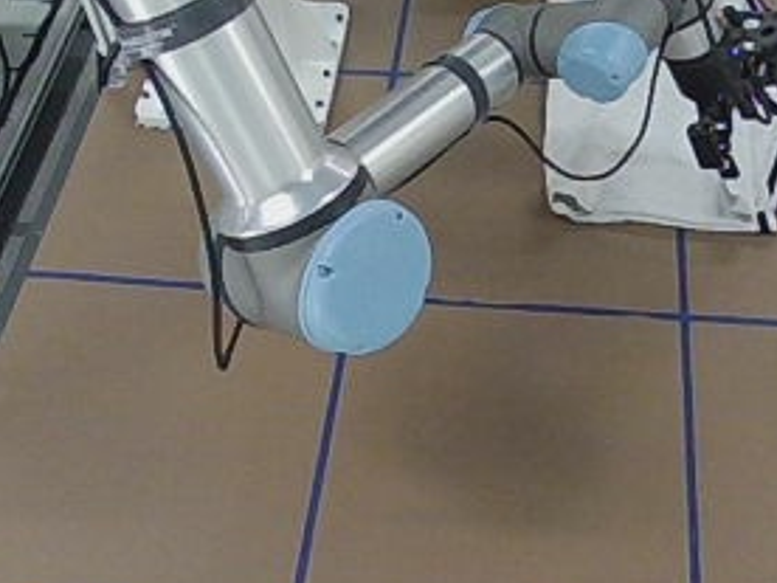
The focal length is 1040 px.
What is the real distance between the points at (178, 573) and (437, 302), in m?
0.425
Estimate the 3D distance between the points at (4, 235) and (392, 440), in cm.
165.2
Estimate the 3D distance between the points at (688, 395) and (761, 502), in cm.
14.8
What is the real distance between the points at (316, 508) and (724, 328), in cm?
51.6
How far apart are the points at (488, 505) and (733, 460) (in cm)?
27.0
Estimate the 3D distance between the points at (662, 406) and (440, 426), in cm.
25.0
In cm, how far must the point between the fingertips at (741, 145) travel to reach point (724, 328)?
21.6
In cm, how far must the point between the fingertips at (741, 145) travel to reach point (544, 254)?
26.9
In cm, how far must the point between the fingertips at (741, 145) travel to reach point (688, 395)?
30.4
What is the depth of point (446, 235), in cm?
130.9
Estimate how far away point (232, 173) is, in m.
0.725
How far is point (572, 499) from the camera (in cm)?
110.0
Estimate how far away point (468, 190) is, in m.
1.352
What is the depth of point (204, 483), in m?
1.111
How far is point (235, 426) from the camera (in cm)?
115.0
